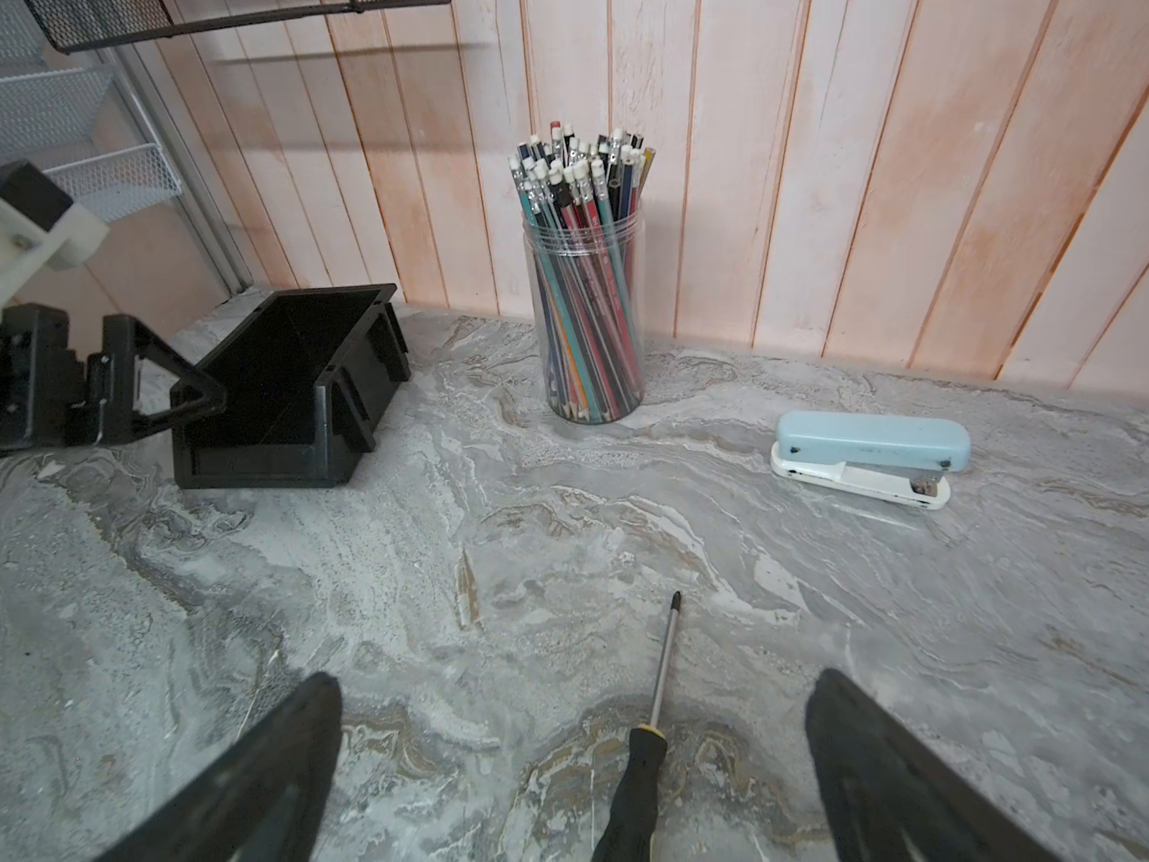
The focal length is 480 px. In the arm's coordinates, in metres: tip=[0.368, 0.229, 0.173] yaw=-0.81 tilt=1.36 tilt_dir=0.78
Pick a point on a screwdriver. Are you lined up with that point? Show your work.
Screwdriver: at (640, 774)
Where the gripper would land if lowered vertically: below the picture
Offset right in the picture ≈ 0.016 m
Offset up in the picture ≈ 0.030 m
Picture right, in the arm's axes = (cos(yaw), sin(yaw)) = (cos(-0.81), sin(-0.81)) = (0.689, -0.724)
Picture up, in the arm's axes = (-sin(yaw), cos(yaw)) = (0.724, 0.689)
Move = offset right × picture right + offset up × picture up = 0.016 × (0.689, -0.724) + 0.030 × (0.724, 0.689) = (0.033, 0.009) m
Goal = tip + move = (0.368, 0.229) + (0.033, 0.009) = (0.401, 0.238) m
Length of the move = √(0.033² + 0.009²) = 0.034 m
Lined up (within 0.02 m)? 0.034 ≥ 0.02, so no
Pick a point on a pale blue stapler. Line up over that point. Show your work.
Pale blue stapler: at (832, 447)
Where the gripper would land if lowered vertically: below the picture
Offset right in the picture ≈ 0.157 m
Offset up in the picture ≈ 0.184 m
Picture right, in the arm's axes = (cos(yaw), sin(yaw)) = (cos(-0.81), sin(-0.81)) = (0.689, -0.724)
Picture up, in the arm's axes = (-sin(yaw), cos(yaw)) = (0.724, 0.689)
Move = offset right × picture right + offset up × picture up = 0.157 × (0.689, -0.724) + 0.184 × (0.724, 0.689) = (0.241, 0.013) m
Goal = tip + move = (0.368, 0.229) + (0.241, 0.013) = (0.609, 0.242) m
Length of the move = √(0.241² + 0.013²) = 0.241 m
Lined up already (within 0.02 m)? 0.241 ≥ 0.02, so no
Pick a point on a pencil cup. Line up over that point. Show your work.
Pencil cup: at (584, 261)
Where the gripper would land if lowered vertically: below the picture
Offset right in the picture ≈ 0.010 m
Offset up in the picture ≈ 0.264 m
Picture right, in the arm's axes = (cos(yaw), sin(yaw)) = (cos(-0.81), sin(-0.81)) = (0.689, -0.724)
Picture up, in the arm's axes = (-sin(yaw), cos(yaw)) = (0.724, 0.689)
Move = offset right × picture right + offset up × picture up = 0.010 × (0.689, -0.724) + 0.264 × (0.724, 0.689) = (0.198, 0.175) m
Goal = tip + move = (0.368, 0.229) + (0.198, 0.175) = (0.566, 0.404) m
Length of the move = √(0.198² + 0.175²) = 0.264 m
Lined up already (within 0.02 m)? 0.264 ≥ 0.02, so no
